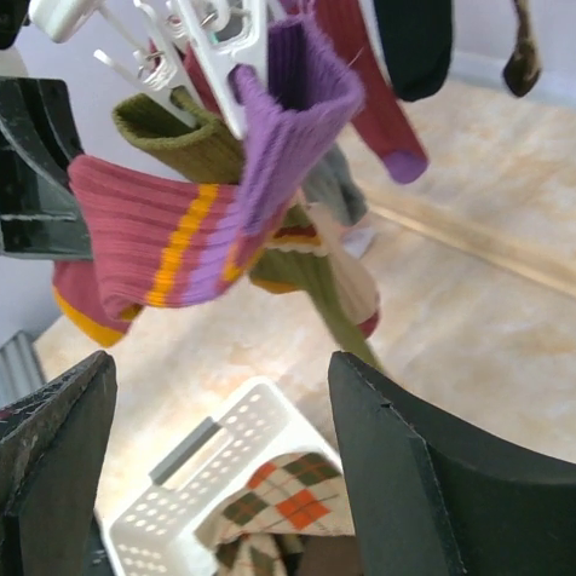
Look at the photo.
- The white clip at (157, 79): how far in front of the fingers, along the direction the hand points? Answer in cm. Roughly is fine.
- Close to 15 cm.
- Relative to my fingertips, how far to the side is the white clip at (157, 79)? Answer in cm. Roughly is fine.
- It's 3 cm to the left.
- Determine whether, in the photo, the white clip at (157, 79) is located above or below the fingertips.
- In the photo, the white clip at (157, 79) is above the fingertips.
